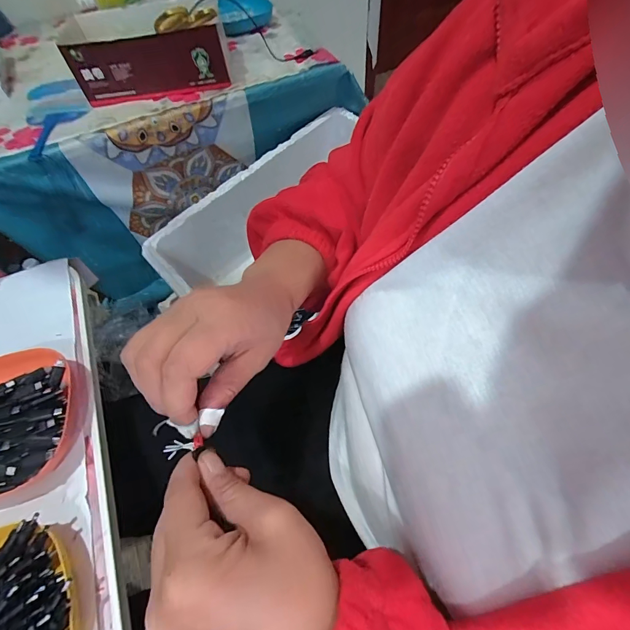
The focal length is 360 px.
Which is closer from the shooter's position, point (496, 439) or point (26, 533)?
point (496, 439)

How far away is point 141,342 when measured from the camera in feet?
0.688

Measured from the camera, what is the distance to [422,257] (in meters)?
0.228

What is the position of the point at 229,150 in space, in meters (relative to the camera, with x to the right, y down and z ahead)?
(-0.173, -0.331, 0.729)

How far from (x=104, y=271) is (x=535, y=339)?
82.8 cm

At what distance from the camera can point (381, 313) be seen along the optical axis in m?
0.250

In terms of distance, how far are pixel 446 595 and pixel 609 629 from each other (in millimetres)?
82

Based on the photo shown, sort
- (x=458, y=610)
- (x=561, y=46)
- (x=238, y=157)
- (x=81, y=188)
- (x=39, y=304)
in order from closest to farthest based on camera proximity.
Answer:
(x=561, y=46), (x=458, y=610), (x=39, y=304), (x=81, y=188), (x=238, y=157)

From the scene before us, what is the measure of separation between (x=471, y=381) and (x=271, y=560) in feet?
0.439

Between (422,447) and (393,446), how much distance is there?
0.073 ft

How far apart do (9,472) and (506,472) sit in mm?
370

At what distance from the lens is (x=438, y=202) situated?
20.9 centimetres

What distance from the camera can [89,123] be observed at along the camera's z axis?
1.947ft

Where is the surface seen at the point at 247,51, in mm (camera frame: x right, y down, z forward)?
(-133, -521, 716)

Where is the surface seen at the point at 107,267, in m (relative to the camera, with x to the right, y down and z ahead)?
(-0.446, -0.102, 0.776)

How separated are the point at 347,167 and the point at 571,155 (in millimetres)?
208

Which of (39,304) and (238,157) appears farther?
(238,157)

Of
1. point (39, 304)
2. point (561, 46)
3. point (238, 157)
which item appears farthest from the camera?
point (238, 157)

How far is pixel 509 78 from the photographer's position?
0.181 metres

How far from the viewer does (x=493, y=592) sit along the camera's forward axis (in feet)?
0.549

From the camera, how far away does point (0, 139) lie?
0.588 meters

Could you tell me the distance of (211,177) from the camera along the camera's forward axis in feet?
2.513

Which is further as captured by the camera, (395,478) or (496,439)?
(395,478)
